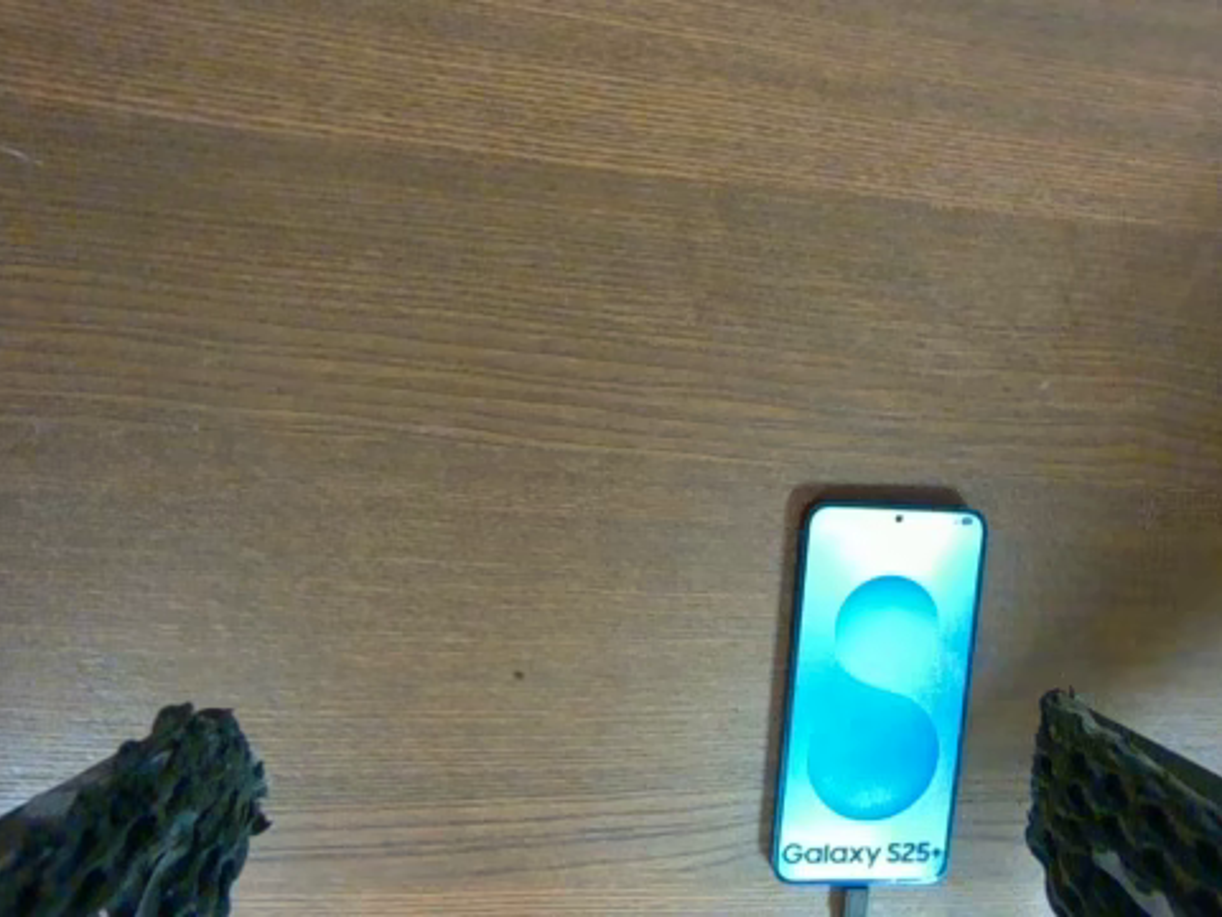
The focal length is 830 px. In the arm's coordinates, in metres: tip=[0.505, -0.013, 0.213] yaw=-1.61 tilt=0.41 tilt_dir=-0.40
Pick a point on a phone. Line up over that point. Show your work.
Phone: at (892, 559)
Where the gripper would land: (557, 504)
Offset right in the image ≈ 0.130 m
Offset up in the image ≈ -0.022 m
Image right, in the arm's axes = (cos(yaw), sin(yaw)) = (cos(-1.61), sin(-1.61)) = (-0.039, -0.999)
Image up, in the arm's axes = (-sin(yaw), cos(yaw)) = (0.999, -0.039)
Move = offset right × image right + offset up × image up = 0.130 × (-0.039, -0.999) + (-0.022) × (0.999, -0.039) = (-0.027, -0.129) m
Goal = tip + move = (0.505, -0.013) + (-0.027, -0.129) = (0.478, -0.142) m
Distance to move = √((-0.027)² + (-0.129)²) = 0.132 m
Lined up before the move (within 0.02 m)? 0.132 ≥ 0.02, so no
